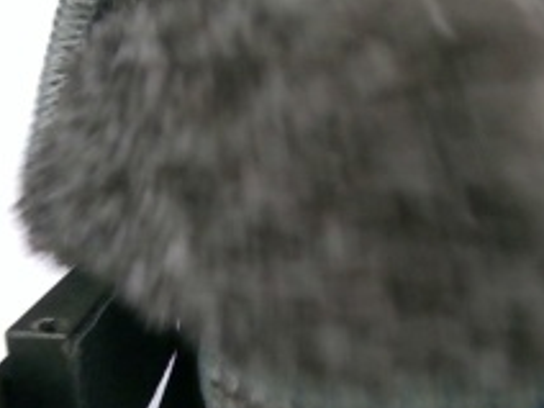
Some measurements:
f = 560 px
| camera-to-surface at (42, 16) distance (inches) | 6.4 |
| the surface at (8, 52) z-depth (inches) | 6.3 |
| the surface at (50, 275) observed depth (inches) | 5.0 |
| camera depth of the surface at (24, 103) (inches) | 5.9 |
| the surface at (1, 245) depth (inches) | 5.2 |
